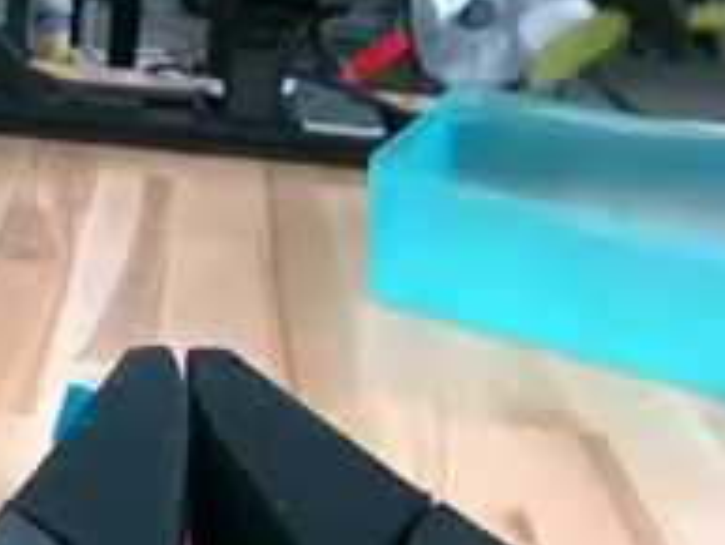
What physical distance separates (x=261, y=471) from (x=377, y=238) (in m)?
0.502

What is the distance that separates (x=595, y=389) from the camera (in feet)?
1.800

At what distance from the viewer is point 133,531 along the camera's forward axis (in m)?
0.071

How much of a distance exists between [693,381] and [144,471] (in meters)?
0.504

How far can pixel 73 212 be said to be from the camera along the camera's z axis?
64.2 centimetres

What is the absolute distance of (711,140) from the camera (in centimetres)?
71.8

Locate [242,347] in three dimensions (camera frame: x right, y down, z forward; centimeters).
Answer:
(-5.3, 3.2, 53.0)

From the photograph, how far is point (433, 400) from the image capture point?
516 millimetres

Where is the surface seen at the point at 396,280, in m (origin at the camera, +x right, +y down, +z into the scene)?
(0.013, 0.003, 0.588)

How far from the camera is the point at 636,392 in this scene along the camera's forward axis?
1.809 ft

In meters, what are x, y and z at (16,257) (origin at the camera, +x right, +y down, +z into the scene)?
(-0.167, -0.007, 0.574)

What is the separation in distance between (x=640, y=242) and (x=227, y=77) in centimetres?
31.5

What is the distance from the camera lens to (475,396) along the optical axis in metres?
0.523

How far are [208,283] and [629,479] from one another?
0.207 metres

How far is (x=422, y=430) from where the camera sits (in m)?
0.492

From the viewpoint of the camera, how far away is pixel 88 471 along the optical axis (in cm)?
7.9

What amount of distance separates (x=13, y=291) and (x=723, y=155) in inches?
15.63
